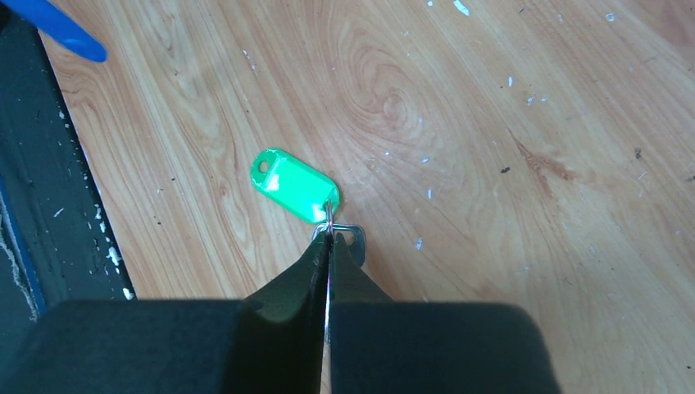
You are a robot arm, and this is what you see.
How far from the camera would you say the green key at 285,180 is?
About 16.1 centimetres from the camera.
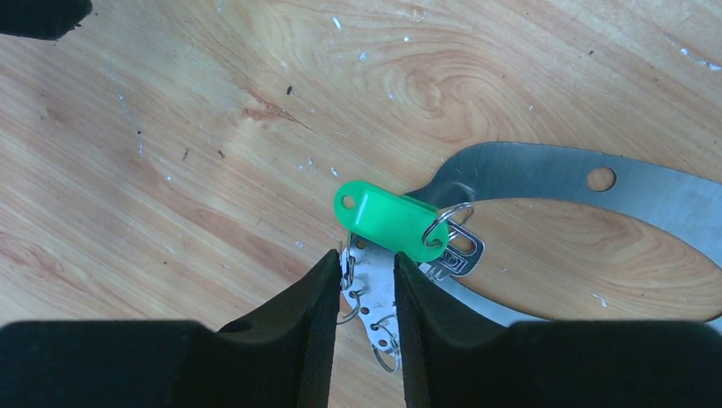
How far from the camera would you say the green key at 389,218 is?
About 14.5 centimetres from the camera.
